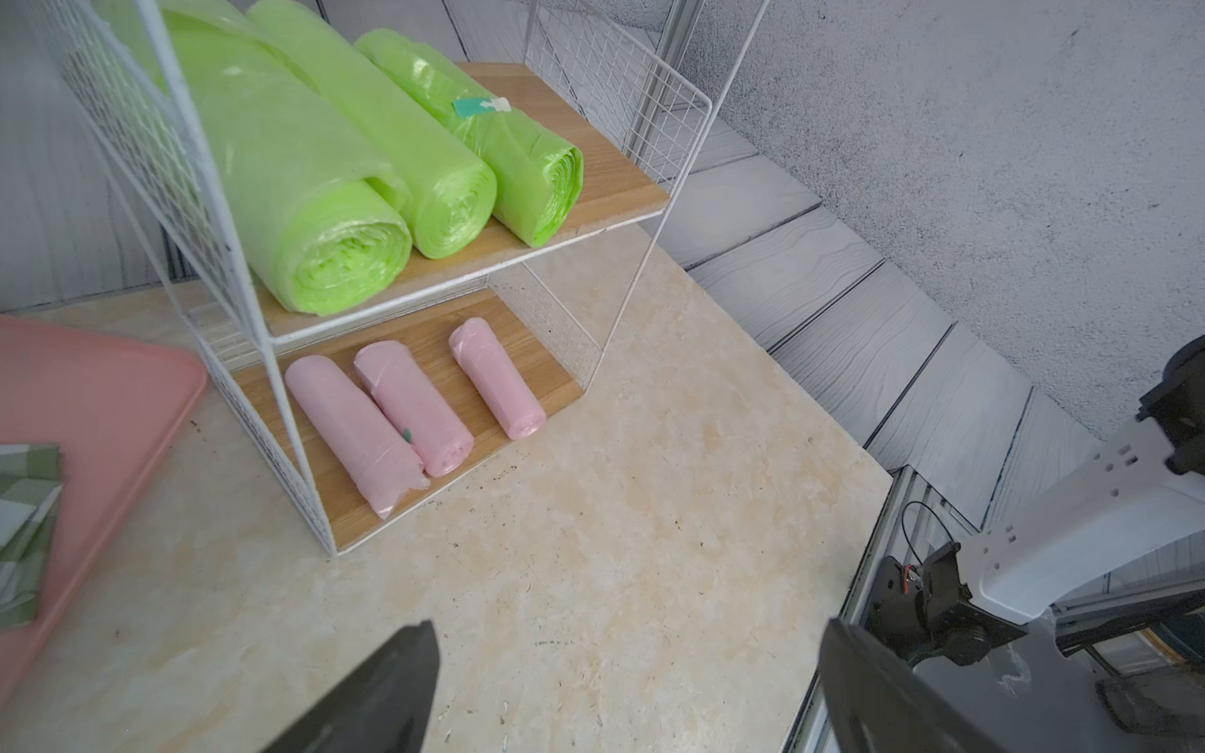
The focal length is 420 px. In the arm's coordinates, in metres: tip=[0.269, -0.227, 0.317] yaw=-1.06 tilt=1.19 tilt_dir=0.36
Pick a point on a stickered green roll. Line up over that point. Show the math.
Stickered green roll: pixel (533, 160)
Spot straight below the gripper: (467, 733)
Error right in the image ~ -0.045 m, ignoring height (the point only appears right of the landing spot because of the viewpoint)
Error up in the image ~ 0.203 m
Image right, in the arm's axes = (cos(yaw), sin(yaw)) = (cos(-1.06), sin(-1.06)) = (0.489, -0.872)
Image up, in the arm's axes = (-sin(yaw), cos(yaw)) = (0.872, 0.489)
Move = error right * image right + error up * image up = -0.045 * (0.489, -0.872) + 0.203 * (0.872, 0.489) = (0.155, 0.139) m
Goal = tip + move = (0.269, -0.227) + (0.155, 0.139) = (0.424, -0.088) m
Distance to move = sqrt(0.155**2 + 0.139**2) = 0.208 m
Lined up before the move (within 0.02 m)? 0.208 >= 0.02, so no
